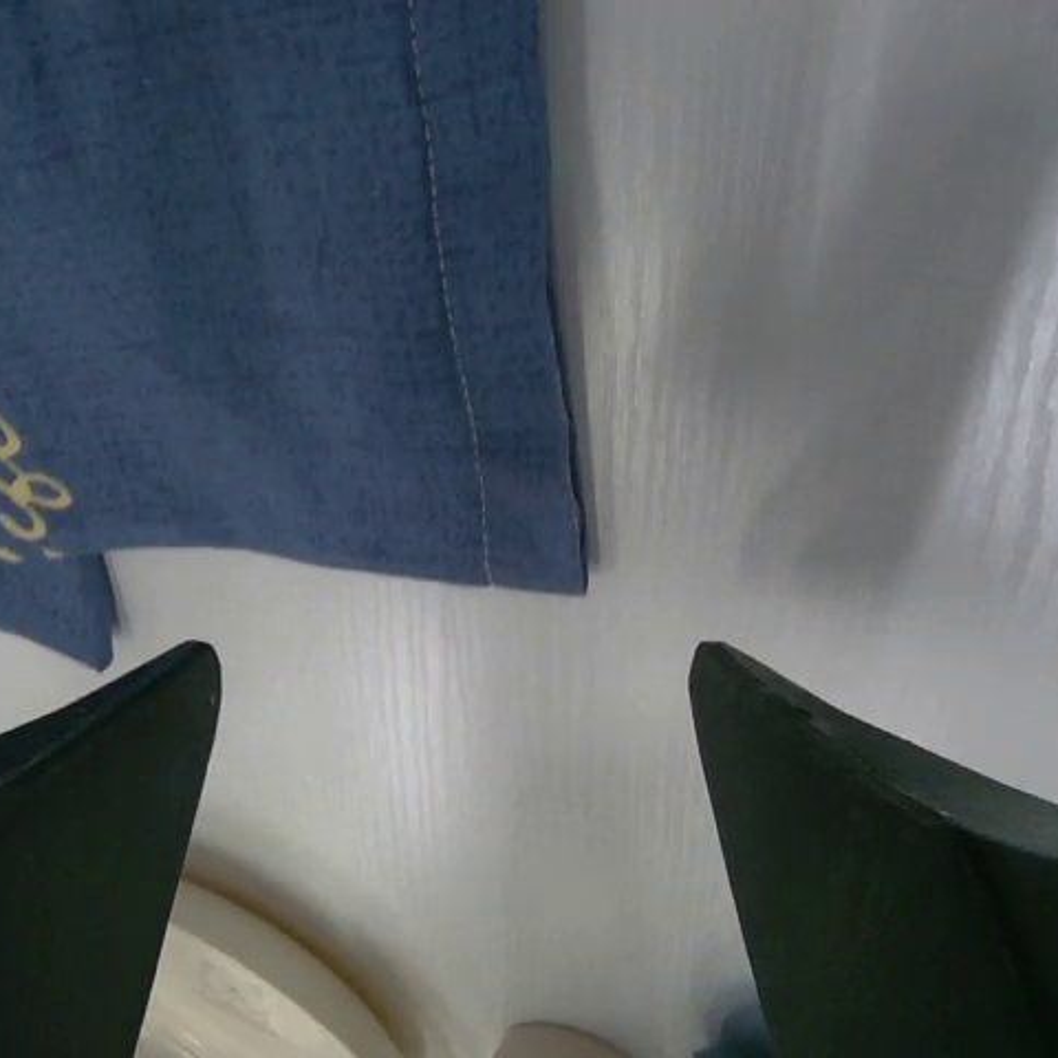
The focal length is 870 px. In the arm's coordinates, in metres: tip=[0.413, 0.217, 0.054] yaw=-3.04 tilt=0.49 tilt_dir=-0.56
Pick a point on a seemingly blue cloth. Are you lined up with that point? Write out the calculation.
Seemingly blue cloth: pixel (137, 274)
Spot straight below the gripper: (514, 560)
Offset right in the image ≈ -0.081 m
Offset up in the image ≈ 0.048 m
Image right, in the arm's axes = (cos(yaw), sin(yaw)) = (cos(-3.04), sin(-3.04)) = (-0.995, -0.101)
Image up, in the arm's axes = (-sin(yaw), cos(yaw)) = (0.101, -0.995)
Move = offset right × image right + offset up × image up = -0.081 × (-0.995, -0.101) + 0.048 × (0.101, -0.995) = (0.085, -0.040) m
New position = tip + move = (0.413, 0.217) + (0.085, -0.040) = (0.498, 0.177) m
Length of the move = √(0.085² + (-0.040)²) = 0.094 m
Lined up (within 0.02 m)? 0.094 ≥ 0.02, so no
